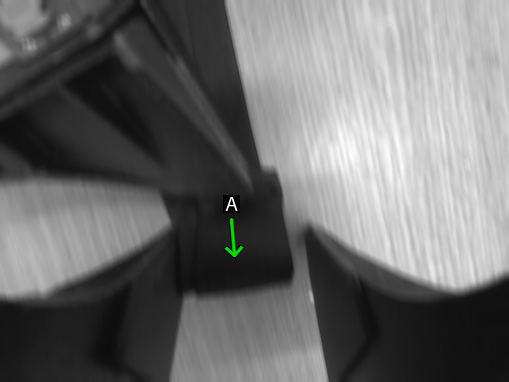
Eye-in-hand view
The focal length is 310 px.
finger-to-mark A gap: 16 mm
